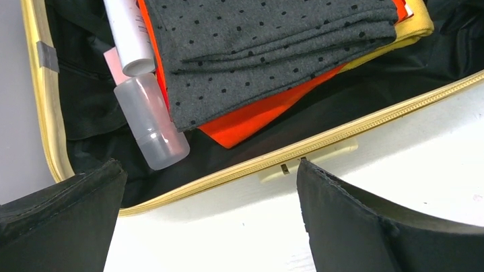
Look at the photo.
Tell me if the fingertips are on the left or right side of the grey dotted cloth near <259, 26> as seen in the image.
left
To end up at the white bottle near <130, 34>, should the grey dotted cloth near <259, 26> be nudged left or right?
left
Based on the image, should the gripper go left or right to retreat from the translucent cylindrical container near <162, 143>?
right
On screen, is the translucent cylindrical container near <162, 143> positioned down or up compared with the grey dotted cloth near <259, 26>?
down
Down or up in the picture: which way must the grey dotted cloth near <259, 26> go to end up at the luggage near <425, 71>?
down
